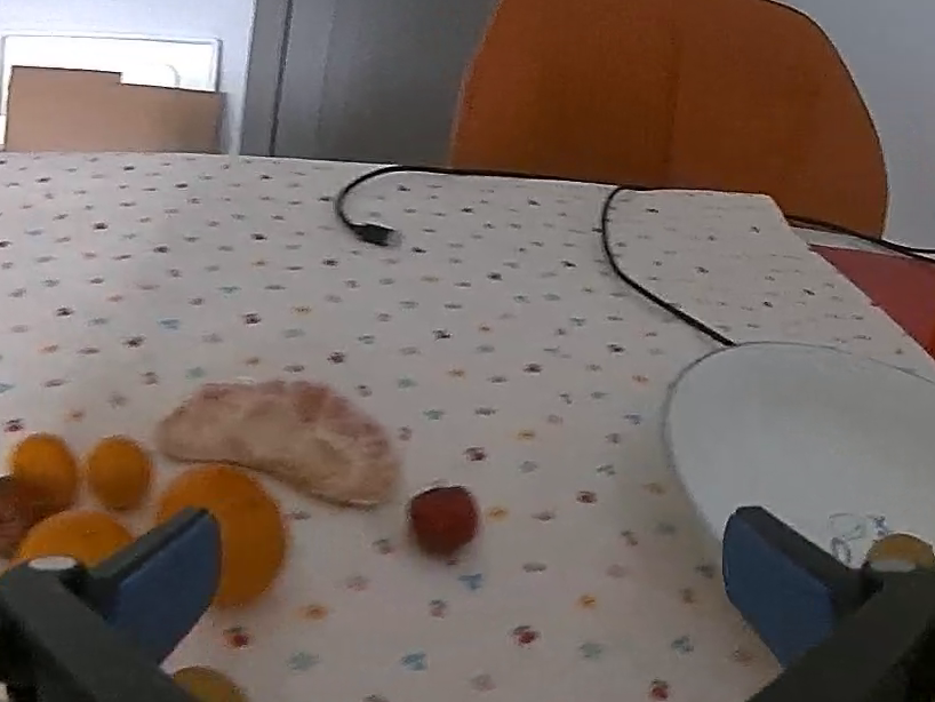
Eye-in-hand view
Compared to the cherry tomato at <442, 519>, does the peeled half citrus lie to the left or the right in this wrist-camera image?
a: right b: left
b
Is the width of the cherry tomato at <442, 519> shorter than 50 millimetres?
a: Yes b: No
a
